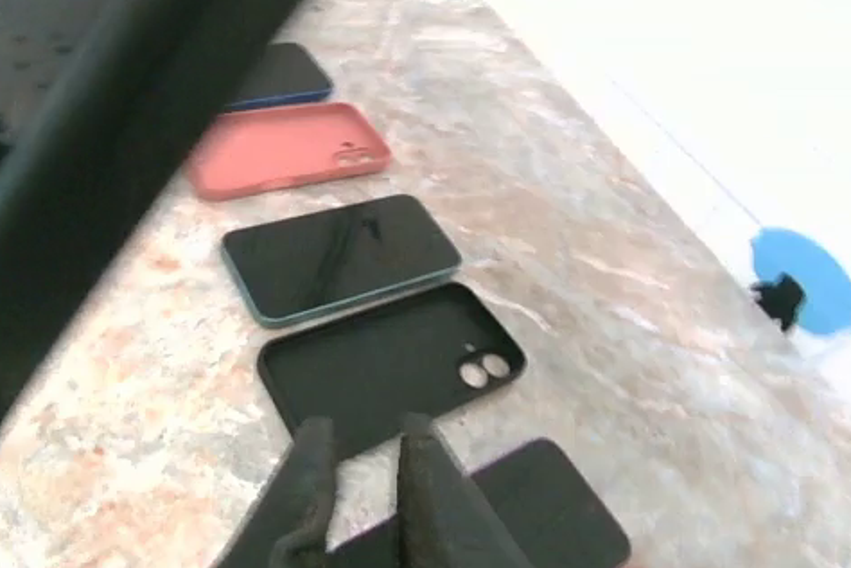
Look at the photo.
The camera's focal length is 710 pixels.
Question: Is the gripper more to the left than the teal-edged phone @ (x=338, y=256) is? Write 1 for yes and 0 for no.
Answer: 0

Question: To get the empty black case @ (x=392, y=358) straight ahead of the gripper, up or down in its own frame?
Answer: down

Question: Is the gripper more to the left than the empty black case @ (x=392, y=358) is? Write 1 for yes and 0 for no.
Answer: 1

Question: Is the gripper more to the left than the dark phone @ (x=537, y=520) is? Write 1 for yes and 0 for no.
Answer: 1

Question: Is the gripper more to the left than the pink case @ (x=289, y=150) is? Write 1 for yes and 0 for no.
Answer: 0

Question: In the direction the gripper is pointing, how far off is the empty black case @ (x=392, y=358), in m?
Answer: 0.247 m

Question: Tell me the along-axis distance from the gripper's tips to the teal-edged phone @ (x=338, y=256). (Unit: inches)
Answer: 12.0 in

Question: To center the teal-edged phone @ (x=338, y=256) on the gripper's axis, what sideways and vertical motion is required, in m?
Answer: 0.015 m to the left, then 0.150 m down

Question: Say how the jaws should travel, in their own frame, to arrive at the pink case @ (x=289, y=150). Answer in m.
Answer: 0.052 m to the left, then 0.116 m down, then 0.392 m forward

